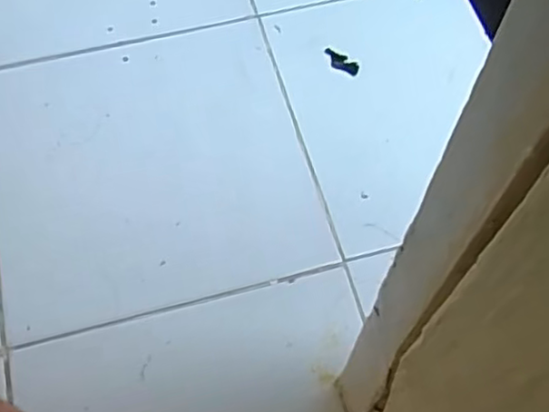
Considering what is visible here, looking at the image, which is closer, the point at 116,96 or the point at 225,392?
the point at 225,392

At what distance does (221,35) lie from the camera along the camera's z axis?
0.679m

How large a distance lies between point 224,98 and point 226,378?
0.888 feet

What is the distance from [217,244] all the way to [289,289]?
7.6 centimetres

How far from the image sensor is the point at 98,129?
0.648 meters

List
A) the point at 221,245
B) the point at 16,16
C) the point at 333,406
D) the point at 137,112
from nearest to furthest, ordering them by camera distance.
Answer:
the point at 333,406, the point at 221,245, the point at 137,112, the point at 16,16

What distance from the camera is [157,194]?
0.615 metres

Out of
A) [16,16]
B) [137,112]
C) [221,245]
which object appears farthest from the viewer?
[16,16]

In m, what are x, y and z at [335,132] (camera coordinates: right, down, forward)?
(0.061, -0.073, 0.661)

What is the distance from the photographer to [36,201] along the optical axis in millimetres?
618

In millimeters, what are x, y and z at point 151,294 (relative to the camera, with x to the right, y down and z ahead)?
(-106, 76, 572)

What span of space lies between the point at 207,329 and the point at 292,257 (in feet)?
0.323

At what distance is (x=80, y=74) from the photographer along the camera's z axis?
0.673 metres

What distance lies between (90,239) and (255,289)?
0.157 m

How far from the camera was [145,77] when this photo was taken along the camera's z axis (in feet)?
2.202

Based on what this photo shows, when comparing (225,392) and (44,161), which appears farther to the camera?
(44,161)

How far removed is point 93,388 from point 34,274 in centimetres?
12.0

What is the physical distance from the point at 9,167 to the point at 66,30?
0.381 meters

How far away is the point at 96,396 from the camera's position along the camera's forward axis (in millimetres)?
530

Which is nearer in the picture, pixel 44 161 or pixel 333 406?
pixel 333 406

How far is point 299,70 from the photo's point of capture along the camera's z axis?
2.262ft

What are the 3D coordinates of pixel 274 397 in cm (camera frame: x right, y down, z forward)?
(0.0, 15.4, 53.2)

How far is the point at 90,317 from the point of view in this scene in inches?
22.10
